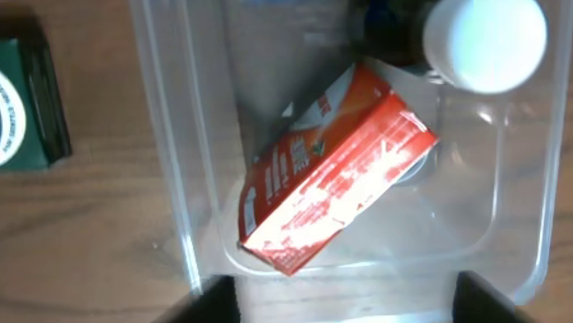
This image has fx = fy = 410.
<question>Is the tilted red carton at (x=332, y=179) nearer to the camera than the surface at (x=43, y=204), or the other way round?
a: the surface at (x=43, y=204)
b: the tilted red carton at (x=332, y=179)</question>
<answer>b</answer>
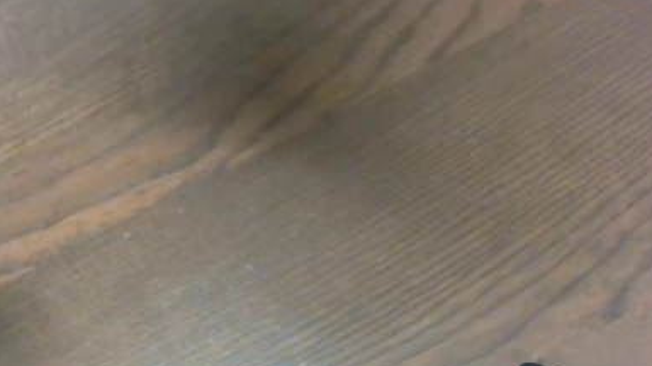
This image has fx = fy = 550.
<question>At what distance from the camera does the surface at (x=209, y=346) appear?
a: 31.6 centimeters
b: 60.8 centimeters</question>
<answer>a</answer>
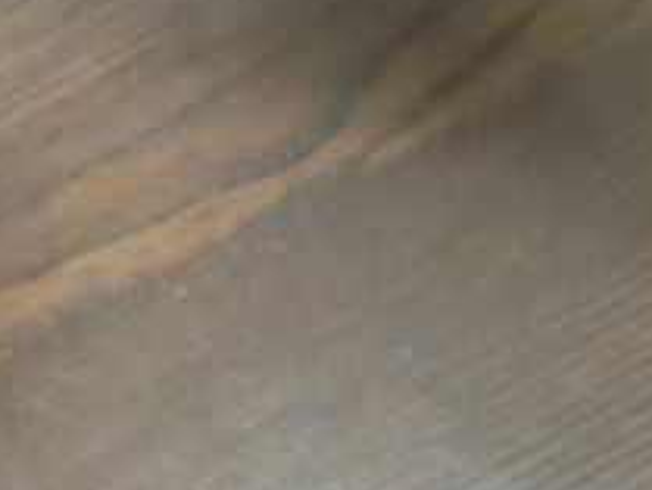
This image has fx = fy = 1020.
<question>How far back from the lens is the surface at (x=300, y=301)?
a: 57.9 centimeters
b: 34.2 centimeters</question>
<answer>b</answer>
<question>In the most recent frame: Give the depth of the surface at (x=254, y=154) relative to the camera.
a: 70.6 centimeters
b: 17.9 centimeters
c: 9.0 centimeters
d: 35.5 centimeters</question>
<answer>d</answer>
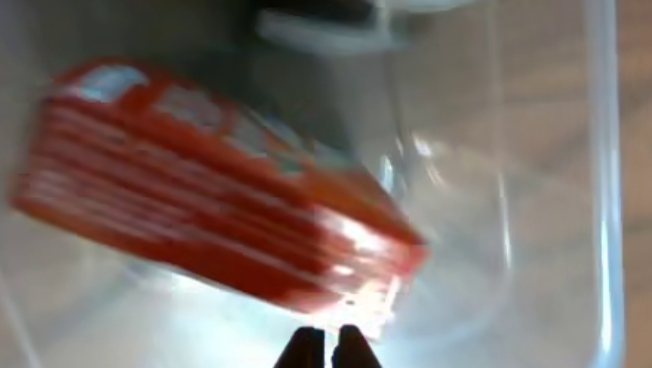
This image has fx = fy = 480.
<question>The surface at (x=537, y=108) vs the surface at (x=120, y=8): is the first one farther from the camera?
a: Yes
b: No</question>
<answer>a</answer>
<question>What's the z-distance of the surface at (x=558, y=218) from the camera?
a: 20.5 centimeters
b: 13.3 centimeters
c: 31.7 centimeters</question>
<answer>a</answer>
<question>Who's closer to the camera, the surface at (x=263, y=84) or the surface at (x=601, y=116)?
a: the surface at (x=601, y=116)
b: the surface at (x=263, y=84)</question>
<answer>b</answer>
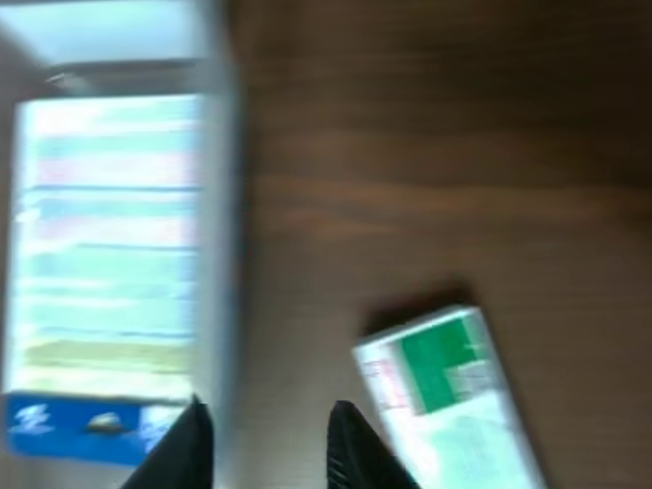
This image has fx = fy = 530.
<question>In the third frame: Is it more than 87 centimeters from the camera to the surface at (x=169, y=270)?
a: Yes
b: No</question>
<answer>b</answer>
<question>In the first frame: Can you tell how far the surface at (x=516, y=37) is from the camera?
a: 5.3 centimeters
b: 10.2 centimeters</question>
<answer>b</answer>
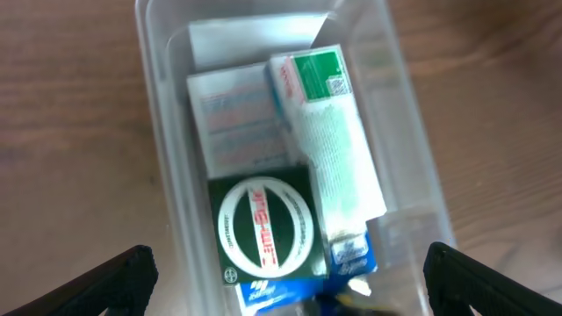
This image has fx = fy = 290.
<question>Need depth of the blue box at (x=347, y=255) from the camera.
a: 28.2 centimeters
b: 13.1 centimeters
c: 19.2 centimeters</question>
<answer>c</answer>
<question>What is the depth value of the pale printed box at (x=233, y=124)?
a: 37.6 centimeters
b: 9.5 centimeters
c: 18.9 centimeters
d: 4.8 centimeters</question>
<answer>c</answer>
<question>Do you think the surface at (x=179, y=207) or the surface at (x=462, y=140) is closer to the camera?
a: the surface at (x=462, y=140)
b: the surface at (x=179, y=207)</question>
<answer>b</answer>
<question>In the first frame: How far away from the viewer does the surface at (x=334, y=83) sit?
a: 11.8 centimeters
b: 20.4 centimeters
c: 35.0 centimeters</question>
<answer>b</answer>
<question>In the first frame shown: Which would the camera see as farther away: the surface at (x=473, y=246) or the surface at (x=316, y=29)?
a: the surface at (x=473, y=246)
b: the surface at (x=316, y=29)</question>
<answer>a</answer>
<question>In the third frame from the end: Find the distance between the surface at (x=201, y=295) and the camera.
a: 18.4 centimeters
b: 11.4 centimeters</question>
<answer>a</answer>
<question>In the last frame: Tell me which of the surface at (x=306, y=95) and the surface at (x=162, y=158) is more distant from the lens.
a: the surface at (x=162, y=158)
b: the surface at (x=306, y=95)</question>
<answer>a</answer>
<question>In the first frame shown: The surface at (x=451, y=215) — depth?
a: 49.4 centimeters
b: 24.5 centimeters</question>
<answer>b</answer>
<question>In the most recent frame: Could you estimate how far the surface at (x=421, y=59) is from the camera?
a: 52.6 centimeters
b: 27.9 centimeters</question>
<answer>b</answer>
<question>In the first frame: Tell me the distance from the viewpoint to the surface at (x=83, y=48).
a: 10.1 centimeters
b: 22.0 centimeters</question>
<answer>b</answer>
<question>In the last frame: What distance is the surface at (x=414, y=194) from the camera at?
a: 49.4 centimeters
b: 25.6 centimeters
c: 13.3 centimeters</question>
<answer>b</answer>
